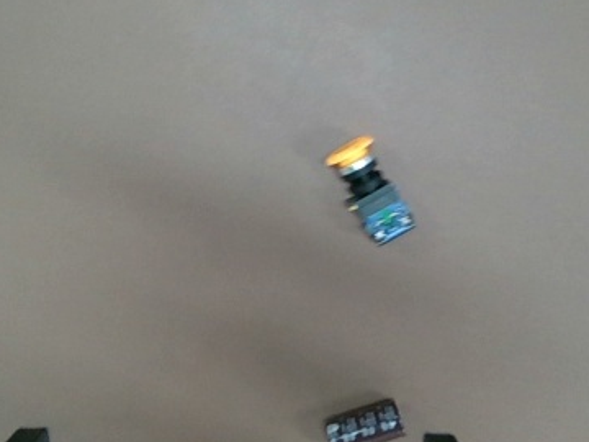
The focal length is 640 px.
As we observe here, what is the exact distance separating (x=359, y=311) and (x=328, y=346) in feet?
0.13

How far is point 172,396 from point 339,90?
29.2 centimetres

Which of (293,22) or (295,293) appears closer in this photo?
(293,22)

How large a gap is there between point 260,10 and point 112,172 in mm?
176

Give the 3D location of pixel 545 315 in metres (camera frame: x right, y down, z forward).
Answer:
(0.206, 0.077, 0.522)

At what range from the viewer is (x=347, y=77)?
0.50 metres

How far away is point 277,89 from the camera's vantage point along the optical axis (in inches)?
19.70

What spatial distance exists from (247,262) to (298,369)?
10.0 cm

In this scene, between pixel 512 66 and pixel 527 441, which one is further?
pixel 527 441

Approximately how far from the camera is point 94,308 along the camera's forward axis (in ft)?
1.74

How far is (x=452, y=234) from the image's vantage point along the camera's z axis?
0.51 metres

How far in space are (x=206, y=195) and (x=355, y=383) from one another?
0.658 feet

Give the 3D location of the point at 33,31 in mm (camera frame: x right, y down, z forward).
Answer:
(-208, -151, 498)

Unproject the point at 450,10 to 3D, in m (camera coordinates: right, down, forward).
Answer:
(0.120, -0.162, 0.488)

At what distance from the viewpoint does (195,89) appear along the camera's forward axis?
502mm

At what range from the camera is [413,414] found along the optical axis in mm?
537

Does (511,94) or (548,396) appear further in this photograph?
(548,396)

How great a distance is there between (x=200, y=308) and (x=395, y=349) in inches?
6.52

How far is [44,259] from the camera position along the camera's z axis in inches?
20.67

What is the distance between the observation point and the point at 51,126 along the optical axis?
0.51m

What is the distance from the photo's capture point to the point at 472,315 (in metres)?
0.52
